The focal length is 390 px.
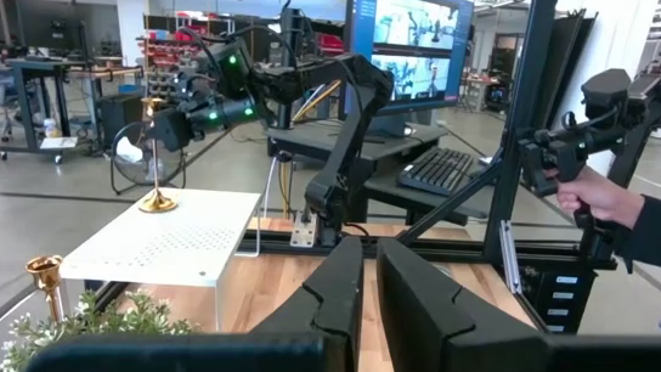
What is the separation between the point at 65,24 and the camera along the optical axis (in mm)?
3355

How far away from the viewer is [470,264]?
70.5cm

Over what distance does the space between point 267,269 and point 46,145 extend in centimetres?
378.7

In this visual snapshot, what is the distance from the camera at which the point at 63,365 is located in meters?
0.036

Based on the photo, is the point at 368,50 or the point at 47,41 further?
the point at 47,41

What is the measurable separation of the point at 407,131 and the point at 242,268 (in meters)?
0.724

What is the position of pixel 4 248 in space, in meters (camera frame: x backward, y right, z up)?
(-2.321, -1.930, -0.370)

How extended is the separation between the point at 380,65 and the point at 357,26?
10.7cm

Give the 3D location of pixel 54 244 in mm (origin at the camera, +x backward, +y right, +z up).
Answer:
(-2371, -1671, -356)

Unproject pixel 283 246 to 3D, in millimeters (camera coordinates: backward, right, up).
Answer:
(-744, -88, -113)

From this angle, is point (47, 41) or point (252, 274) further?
point (47, 41)

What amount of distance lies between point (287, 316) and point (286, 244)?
0.696 meters

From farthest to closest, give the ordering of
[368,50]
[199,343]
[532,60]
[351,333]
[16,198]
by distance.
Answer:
1. [16,198]
2. [368,50]
3. [532,60]
4. [351,333]
5. [199,343]

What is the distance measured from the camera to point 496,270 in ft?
2.276

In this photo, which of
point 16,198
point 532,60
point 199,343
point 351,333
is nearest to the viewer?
point 199,343

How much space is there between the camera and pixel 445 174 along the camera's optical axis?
0.956m

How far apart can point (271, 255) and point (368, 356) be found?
0.277 m

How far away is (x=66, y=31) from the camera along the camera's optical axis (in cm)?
336.9

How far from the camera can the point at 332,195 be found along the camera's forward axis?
75.2 centimetres

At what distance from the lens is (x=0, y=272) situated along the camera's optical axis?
212.6 centimetres

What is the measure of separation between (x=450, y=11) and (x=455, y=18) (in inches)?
1.09

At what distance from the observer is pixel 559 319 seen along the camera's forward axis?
0.708 meters

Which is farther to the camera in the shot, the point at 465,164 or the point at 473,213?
the point at 465,164
